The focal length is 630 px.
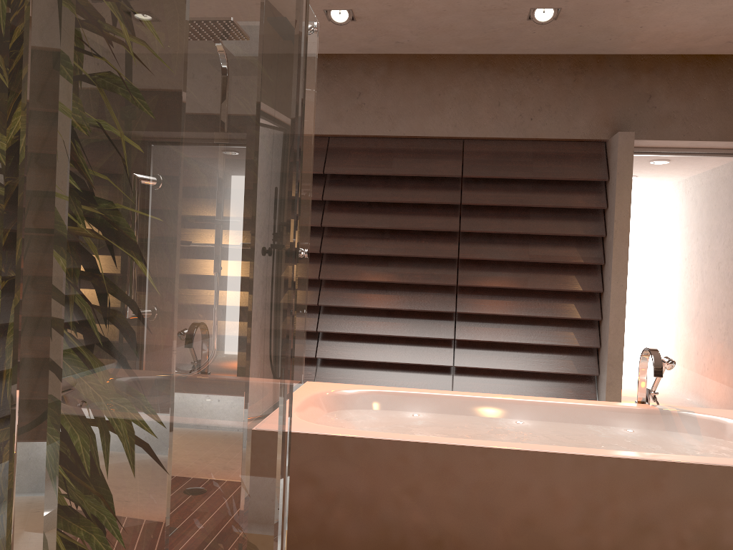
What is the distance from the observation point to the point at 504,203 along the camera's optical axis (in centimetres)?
438

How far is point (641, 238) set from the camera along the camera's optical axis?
182 inches

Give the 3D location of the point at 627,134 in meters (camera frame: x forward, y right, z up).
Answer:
(4.11, 1.69, 0.91)

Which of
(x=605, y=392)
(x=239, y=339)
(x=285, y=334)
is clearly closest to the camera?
(x=239, y=339)

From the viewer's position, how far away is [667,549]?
1969mm

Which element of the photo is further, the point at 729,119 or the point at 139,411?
the point at 729,119

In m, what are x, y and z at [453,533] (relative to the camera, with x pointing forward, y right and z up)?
(2.05, 0.28, -0.83)

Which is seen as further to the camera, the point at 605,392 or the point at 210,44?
the point at 605,392

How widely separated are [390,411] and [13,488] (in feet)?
8.80

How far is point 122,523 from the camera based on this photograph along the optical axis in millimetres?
269

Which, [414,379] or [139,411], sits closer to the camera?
[139,411]

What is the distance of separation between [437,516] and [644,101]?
344cm

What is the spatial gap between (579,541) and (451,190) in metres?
2.86

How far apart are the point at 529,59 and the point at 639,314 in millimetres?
1986

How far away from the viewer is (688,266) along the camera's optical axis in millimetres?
4576

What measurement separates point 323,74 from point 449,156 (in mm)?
1092

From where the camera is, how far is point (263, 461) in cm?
48

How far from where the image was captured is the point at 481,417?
2.79 meters

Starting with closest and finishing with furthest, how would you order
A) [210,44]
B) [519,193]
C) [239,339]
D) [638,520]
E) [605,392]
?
[210,44] → [239,339] → [638,520] → [605,392] → [519,193]

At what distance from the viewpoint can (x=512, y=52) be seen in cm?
417

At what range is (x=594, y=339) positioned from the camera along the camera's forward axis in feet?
14.2

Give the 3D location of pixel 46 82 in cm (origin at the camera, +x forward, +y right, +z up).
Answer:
(22, -11, 7)

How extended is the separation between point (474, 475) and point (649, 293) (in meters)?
3.13
